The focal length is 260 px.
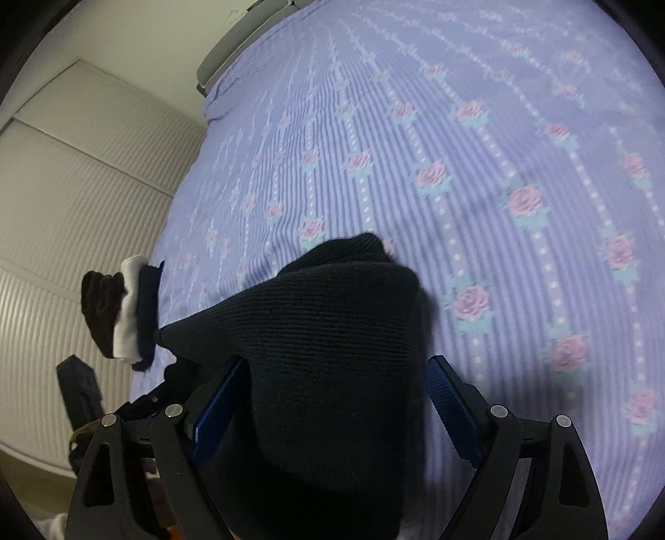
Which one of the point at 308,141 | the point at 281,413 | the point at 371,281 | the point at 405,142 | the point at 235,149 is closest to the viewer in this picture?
the point at 281,413

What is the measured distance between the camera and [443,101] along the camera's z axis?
0.162 metres

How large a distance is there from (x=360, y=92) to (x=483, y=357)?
11.35 inches

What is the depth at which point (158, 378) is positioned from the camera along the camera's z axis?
16.68 inches

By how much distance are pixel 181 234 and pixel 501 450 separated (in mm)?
659

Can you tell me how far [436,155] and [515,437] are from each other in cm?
17.2

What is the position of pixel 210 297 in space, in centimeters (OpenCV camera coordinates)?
(-16.1, 1.6, 30.2)

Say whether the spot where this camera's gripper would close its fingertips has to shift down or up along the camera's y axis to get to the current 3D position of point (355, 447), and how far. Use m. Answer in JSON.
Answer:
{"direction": "down", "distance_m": 0.033}

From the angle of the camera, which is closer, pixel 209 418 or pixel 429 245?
pixel 209 418

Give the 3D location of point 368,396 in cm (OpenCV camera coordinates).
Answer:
(1.4, 4.8, 10.3)

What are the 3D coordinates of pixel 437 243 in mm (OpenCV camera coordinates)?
(61, -25, 143)

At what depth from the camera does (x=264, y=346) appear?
0.103 meters

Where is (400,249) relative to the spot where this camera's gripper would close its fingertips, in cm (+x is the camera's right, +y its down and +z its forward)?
(3.9, -5.8, 2.5)

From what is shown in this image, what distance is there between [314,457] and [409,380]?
57 millimetres

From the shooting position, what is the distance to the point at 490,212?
125 millimetres

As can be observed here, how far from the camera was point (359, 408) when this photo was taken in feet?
0.328

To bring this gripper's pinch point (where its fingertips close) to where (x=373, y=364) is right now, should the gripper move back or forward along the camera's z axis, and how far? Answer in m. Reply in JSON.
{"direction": "back", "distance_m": 0.022}

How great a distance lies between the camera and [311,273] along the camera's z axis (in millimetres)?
110

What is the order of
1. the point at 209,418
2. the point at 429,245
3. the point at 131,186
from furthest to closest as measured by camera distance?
the point at 131,186
the point at 429,245
the point at 209,418

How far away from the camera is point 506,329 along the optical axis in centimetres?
10.4

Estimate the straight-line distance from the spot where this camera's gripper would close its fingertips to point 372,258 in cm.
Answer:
5.6

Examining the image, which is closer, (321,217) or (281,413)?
(281,413)

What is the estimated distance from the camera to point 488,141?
0.132 m

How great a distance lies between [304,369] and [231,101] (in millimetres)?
1303

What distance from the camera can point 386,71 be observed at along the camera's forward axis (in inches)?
8.61

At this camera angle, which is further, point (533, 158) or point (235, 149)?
point (235, 149)

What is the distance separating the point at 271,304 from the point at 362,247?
68 millimetres
